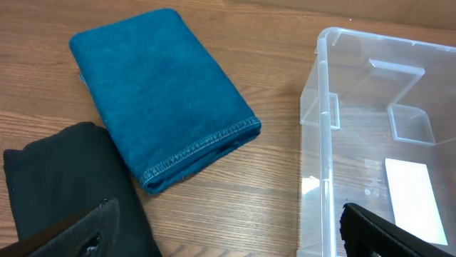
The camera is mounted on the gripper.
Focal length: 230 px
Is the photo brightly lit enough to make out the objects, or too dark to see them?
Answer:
Bright enough to see
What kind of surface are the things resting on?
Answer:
A brown wood-grain surface
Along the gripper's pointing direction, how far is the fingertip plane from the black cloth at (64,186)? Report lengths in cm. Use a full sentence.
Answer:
Along where the gripper points, the separation between its tips and the black cloth at (64,186) is 15.8 cm.
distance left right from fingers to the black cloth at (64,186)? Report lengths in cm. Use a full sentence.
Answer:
I need to move sideways to line up with the black cloth at (64,186), and the move is 20.8 cm left.
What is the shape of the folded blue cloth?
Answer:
It is roughly rectangular.
